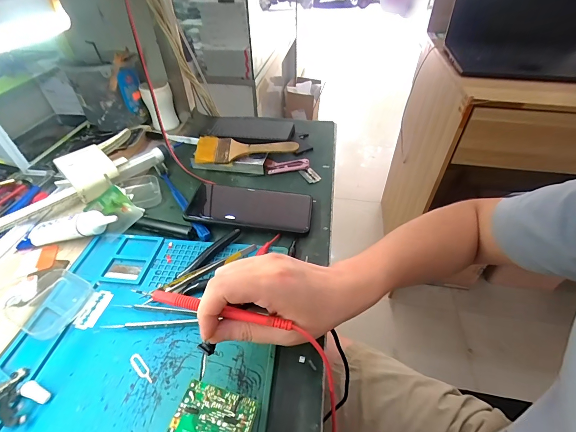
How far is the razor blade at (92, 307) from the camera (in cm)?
30.6
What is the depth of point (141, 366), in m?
0.261
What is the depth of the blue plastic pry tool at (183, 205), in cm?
41.7
